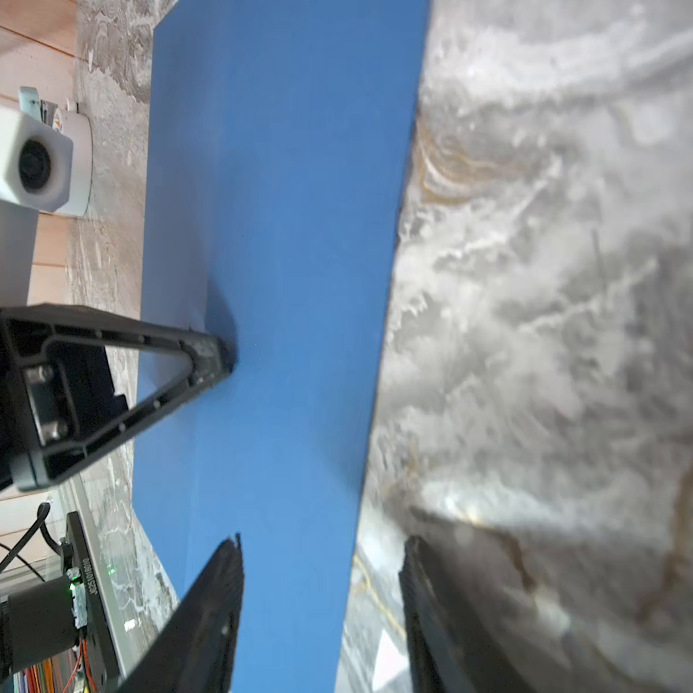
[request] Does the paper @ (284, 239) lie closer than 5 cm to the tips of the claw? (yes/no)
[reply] no
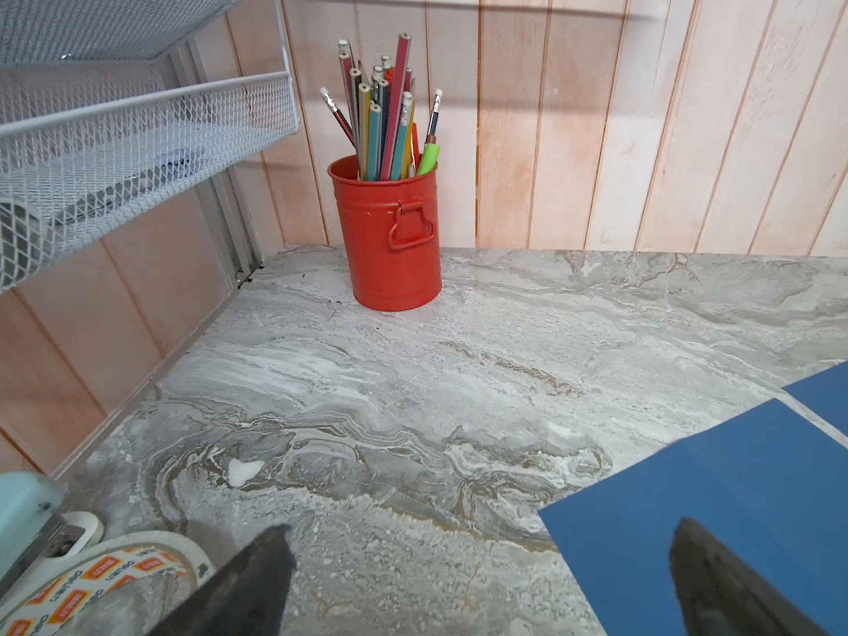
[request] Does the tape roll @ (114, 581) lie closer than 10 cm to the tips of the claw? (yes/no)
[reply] no
